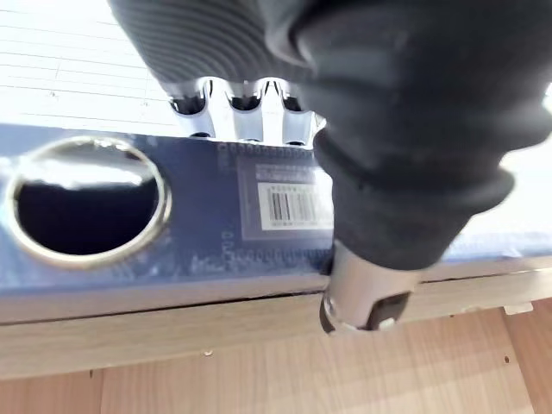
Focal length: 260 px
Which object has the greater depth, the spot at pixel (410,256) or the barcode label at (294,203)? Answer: The barcode label at (294,203).
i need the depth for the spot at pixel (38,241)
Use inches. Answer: 3.1 inches.
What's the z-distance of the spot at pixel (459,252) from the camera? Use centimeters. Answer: 12.7 centimeters.
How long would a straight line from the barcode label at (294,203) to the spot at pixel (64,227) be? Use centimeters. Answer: 7.6 centimeters.
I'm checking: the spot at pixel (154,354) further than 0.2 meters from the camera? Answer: Nope.
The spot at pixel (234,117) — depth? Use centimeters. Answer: 12.0 centimeters.
